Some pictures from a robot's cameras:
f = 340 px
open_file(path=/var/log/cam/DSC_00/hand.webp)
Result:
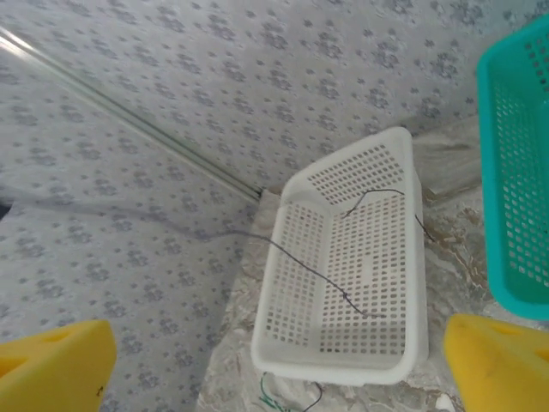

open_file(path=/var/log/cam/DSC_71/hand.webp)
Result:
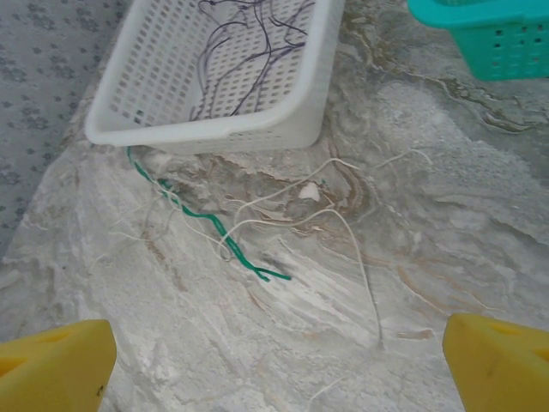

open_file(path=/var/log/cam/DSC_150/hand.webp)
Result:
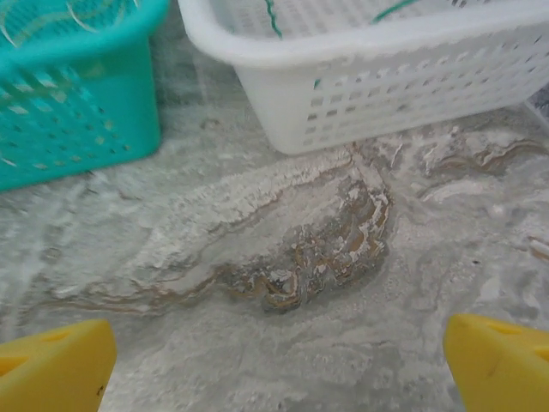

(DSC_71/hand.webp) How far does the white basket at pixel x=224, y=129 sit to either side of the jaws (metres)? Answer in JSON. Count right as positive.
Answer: {"right_m": -0.038}
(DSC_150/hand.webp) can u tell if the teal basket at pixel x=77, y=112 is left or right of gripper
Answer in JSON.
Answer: {"result": "left"}
